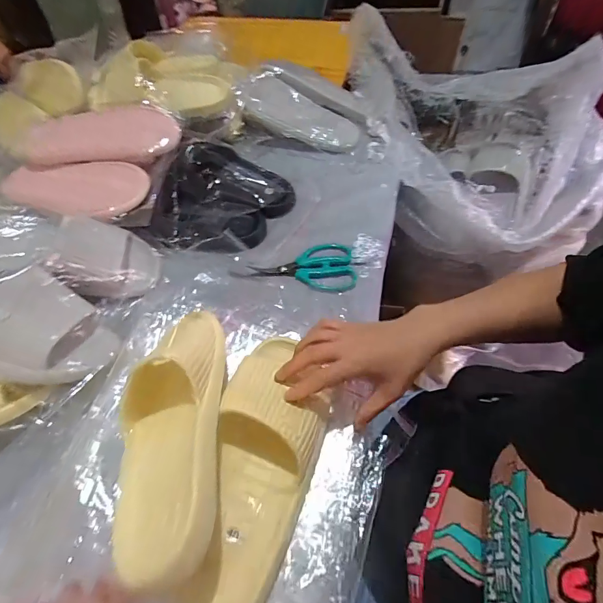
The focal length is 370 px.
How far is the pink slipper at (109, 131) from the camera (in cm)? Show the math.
Edges: (23, 137), (182, 135)
True size across the line of sight ~ 26.4 cm
Size in the image = sqrt((182 - 23)**2 + (137 - 135)**2) = 159 px
Depth = focal length * true size / size in the image = 370 * 26.4 / 159 = 61.4 cm
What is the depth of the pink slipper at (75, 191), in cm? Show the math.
Edges: (0, 190), (149, 190)
True size across the line of sight ~ 23.2 cm
Size in the image = 149 - 0 = 149 px
Depth = focal length * true size / size in the image = 370 * 23.2 / 149 = 57.6 cm
